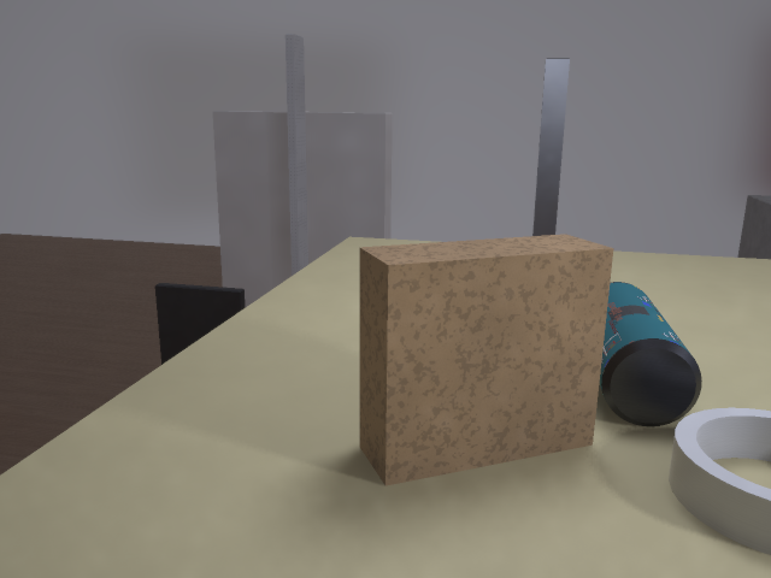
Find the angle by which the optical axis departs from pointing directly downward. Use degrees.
75
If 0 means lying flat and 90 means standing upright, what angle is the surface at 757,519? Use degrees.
90
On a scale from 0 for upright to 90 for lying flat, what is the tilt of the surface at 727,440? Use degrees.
0
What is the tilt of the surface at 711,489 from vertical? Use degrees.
0
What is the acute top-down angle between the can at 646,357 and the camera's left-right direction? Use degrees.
80
